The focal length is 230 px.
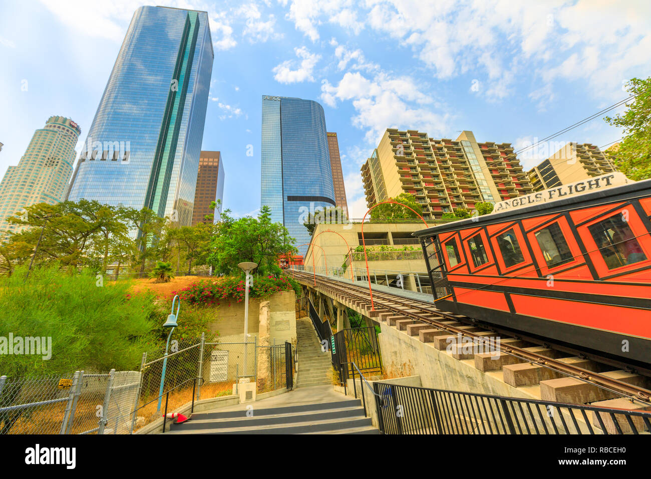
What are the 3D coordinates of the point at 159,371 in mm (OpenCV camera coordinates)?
(-9162, 7277, 12773)

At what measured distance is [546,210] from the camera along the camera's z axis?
5.31 m

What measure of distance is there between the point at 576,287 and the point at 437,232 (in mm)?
3859

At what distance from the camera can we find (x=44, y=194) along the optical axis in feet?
251

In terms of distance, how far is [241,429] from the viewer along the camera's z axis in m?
6.71

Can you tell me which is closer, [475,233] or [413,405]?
[413,405]

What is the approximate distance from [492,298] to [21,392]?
1389 centimetres

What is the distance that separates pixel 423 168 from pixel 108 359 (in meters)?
73.0

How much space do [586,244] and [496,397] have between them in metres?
4.09

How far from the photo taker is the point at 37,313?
7449mm

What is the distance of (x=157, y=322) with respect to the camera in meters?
14.9

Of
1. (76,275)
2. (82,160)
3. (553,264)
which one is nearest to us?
(553,264)

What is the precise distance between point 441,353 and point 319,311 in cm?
2079

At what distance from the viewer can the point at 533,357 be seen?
4.91m

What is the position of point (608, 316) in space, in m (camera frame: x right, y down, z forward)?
(5.12, 1.40, 4.17)

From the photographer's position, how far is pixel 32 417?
7.08 m

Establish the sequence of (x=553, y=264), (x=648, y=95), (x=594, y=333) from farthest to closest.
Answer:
(x=648, y=95) → (x=553, y=264) → (x=594, y=333)

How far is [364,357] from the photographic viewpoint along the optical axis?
584 inches

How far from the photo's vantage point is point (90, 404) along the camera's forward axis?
9.22 metres

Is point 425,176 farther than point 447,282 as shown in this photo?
Yes

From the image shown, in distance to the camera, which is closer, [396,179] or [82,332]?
[82,332]

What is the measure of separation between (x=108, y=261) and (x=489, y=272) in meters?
38.7

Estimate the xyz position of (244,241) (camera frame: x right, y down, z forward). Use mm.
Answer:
(-7626, 164, 21625)
